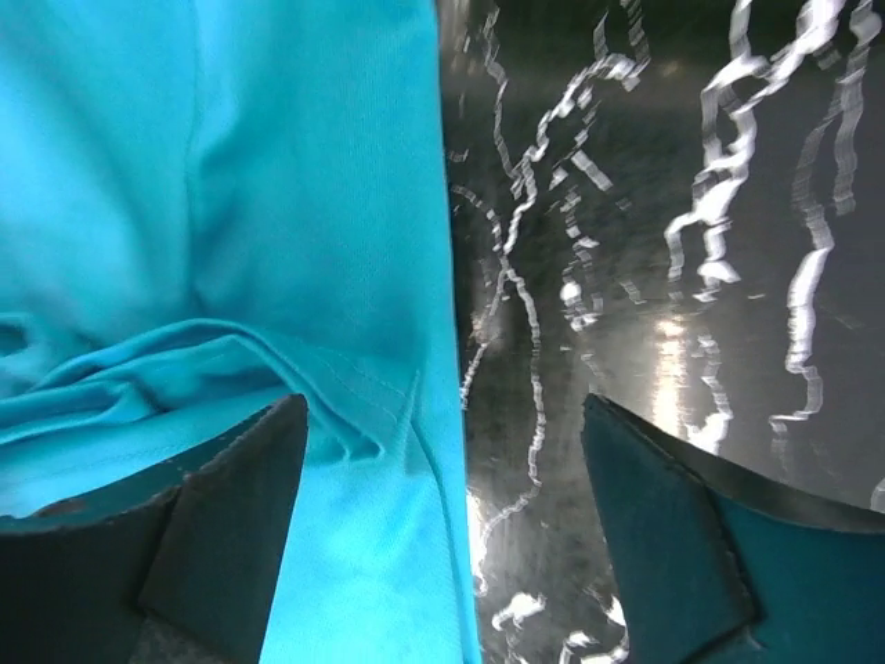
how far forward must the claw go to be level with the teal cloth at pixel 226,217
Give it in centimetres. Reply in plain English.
Ignoring sideways offset, the teal cloth at pixel 226,217 is ahead of the fingertips along the approach axis by 7 centimetres.

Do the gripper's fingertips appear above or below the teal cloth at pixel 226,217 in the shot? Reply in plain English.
The gripper's fingertips appear below the teal cloth at pixel 226,217 in the shot.

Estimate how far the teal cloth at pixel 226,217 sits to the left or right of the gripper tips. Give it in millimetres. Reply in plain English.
The sideways correction needed to align the end effector with the teal cloth at pixel 226,217 is 74 millimetres left.

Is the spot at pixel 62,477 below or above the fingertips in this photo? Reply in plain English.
In the photo, the spot at pixel 62,477 is below the fingertips.

